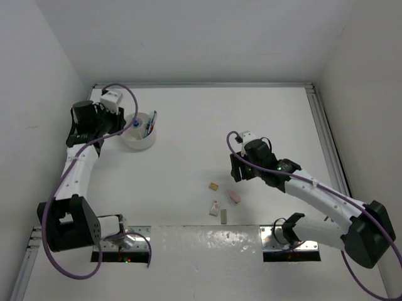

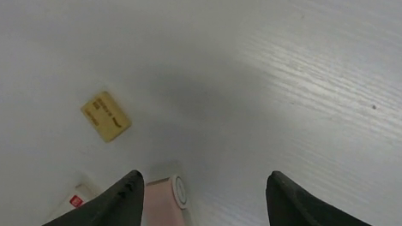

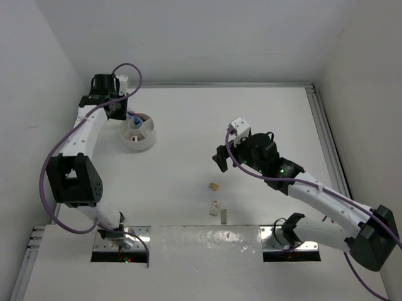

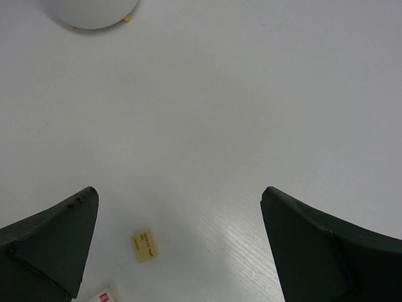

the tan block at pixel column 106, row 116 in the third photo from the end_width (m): 0.03
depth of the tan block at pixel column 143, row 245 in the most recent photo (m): 0.32
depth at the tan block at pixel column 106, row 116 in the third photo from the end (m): 0.24
